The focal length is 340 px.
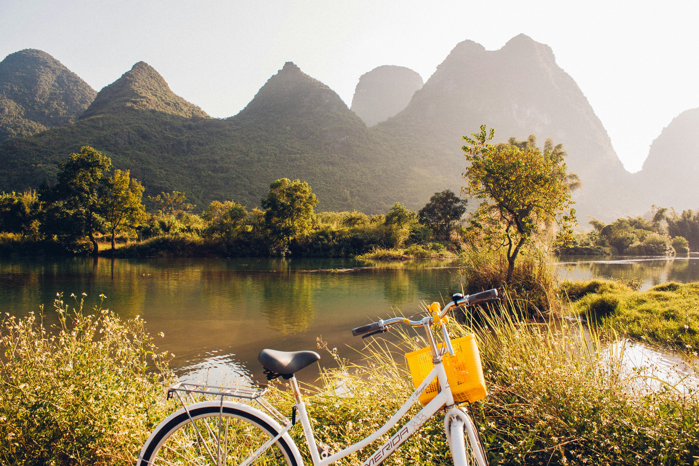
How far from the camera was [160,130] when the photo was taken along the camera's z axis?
76062mm

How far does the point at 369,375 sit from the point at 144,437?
331 centimetres

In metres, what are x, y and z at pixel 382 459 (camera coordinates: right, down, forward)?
(0.14, 0.95, 1.41)

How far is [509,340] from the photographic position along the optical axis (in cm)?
331

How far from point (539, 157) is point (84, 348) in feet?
31.8

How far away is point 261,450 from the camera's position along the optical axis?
1501 millimetres

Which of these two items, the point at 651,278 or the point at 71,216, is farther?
the point at 71,216

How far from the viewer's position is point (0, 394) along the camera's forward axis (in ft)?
7.58

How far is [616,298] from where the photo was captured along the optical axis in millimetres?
8336

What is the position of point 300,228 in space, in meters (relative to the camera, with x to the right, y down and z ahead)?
(-4.92, -0.44, 34.19)

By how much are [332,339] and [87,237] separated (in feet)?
112

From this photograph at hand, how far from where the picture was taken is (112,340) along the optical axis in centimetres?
278

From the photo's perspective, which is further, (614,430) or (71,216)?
(71,216)

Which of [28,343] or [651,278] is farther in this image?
[651,278]

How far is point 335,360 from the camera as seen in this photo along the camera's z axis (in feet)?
20.4

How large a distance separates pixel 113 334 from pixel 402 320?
2.68 metres

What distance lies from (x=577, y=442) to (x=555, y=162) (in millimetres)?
8445

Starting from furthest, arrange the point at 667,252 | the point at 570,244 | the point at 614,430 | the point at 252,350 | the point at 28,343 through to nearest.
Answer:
the point at 667,252 → the point at 570,244 → the point at 252,350 → the point at 28,343 → the point at 614,430

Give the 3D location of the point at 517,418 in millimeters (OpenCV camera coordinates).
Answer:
(1289, 1424, 2598)

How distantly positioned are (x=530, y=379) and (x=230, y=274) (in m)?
18.6

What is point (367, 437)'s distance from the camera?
155cm

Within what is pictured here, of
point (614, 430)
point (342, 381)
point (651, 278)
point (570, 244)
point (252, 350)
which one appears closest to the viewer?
point (614, 430)

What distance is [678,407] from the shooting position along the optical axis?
206cm
